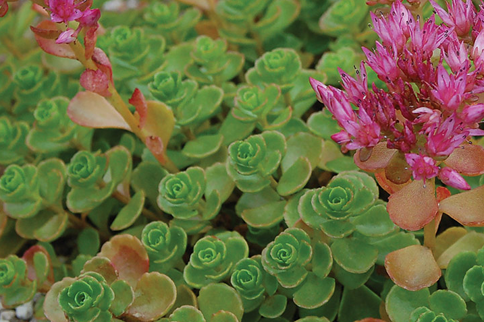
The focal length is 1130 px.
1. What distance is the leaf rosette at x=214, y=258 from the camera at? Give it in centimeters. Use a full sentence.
The z-distance from the camera to the leaf rosette at x=214, y=258 is 30.2 cm.
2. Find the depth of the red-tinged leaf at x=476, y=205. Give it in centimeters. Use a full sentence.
In camera coordinates, the red-tinged leaf at x=476, y=205 has a depth of 29.0 cm.
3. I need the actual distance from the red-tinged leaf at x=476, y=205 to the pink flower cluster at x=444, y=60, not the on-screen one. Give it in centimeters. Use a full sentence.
The distance of the red-tinged leaf at x=476, y=205 from the pink flower cluster at x=444, y=60 is about 3.9 cm.
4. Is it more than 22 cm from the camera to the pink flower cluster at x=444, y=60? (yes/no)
yes
